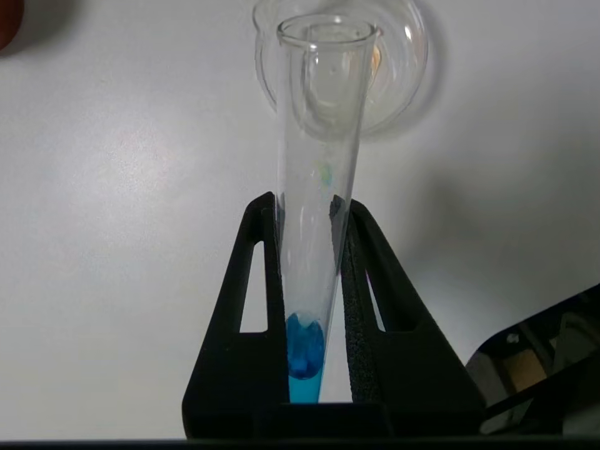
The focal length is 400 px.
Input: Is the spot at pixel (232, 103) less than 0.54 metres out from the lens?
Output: yes
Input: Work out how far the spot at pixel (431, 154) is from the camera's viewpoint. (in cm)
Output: 25.9
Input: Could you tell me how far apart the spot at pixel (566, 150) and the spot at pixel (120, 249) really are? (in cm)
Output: 29.8
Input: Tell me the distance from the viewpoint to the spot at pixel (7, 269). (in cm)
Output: 28.3
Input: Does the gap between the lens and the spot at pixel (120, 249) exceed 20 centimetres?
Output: yes
